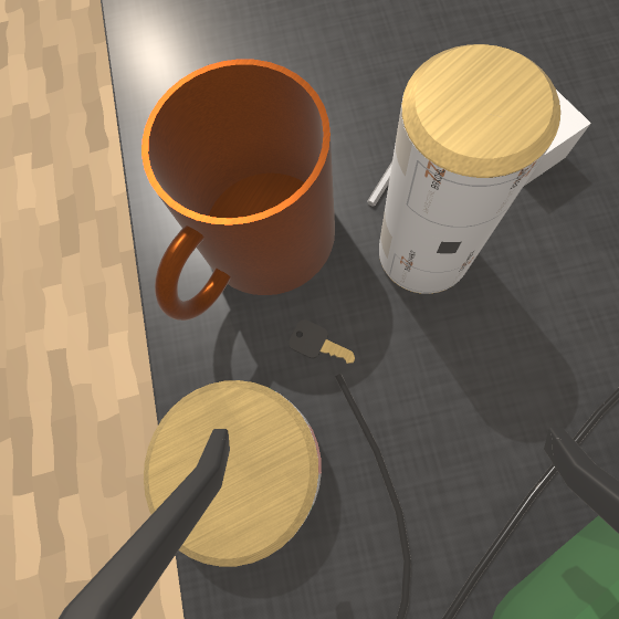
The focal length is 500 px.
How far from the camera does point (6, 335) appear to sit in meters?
1.037

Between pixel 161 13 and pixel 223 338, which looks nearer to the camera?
pixel 223 338

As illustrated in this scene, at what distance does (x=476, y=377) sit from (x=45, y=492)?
94.6cm

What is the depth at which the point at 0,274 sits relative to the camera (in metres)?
1.077

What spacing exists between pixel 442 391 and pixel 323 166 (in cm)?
14.0

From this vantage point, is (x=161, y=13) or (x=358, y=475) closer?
(x=358, y=475)

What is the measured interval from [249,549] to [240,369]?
0.095 m

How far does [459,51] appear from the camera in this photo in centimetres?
17.2

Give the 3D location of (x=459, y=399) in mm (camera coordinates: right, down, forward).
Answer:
(81, 49, 270)

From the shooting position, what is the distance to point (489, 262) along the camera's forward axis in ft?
0.953

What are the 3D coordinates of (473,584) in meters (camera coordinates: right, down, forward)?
(0.080, 0.134, 0.242)

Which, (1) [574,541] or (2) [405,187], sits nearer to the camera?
(2) [405,187]

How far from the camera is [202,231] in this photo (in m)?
0.216

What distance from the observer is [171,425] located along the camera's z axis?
0.795 feet

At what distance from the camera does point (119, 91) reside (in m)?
0.343

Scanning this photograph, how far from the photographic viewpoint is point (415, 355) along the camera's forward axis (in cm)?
27.9

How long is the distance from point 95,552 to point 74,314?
463mm
